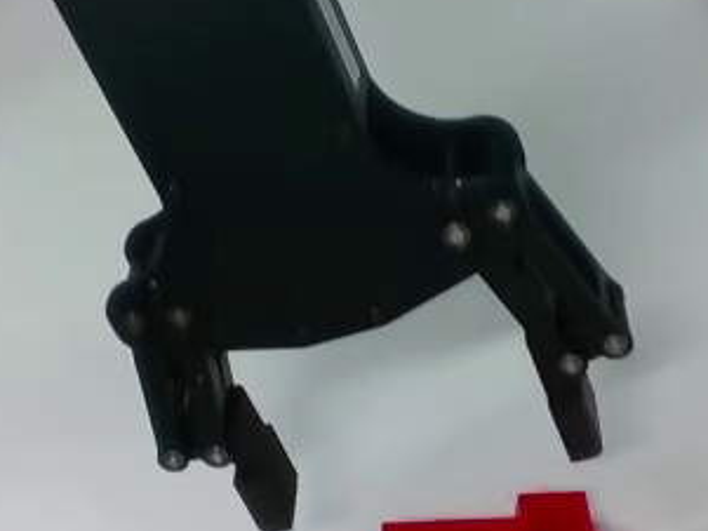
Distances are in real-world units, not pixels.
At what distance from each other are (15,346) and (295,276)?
7.23 inches

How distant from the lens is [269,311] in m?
0.282

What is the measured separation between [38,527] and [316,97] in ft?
0.608

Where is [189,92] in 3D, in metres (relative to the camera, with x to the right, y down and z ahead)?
(-0.029, -0.030, 0.246)

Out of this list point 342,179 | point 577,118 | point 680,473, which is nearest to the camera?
point 342,179

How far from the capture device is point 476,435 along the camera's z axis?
0.356m

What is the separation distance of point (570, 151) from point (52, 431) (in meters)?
0.167

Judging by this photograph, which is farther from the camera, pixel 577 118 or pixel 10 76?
pixel 10 76

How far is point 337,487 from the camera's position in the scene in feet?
1.178

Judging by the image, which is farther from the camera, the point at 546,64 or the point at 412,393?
the point at 546,64

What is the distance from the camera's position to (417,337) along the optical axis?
382 millimetres

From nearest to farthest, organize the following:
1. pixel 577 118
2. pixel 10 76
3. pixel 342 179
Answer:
pixel 342 179 → pixel 577 118 → pixel 10 76

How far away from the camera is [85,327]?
427 mm

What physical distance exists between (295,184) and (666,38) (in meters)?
0.200

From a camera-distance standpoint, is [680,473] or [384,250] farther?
[680,473]

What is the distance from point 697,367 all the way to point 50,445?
7.00 inches

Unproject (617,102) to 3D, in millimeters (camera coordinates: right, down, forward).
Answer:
(76, -47, 414)

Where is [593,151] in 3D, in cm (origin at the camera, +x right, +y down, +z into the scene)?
(6.8, -3.2, 40.4)

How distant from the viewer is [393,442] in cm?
36.2

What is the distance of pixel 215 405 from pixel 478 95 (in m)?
0.174

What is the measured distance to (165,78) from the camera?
0.800 feet

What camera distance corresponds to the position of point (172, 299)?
0.277 meters

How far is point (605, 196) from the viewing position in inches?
15.43
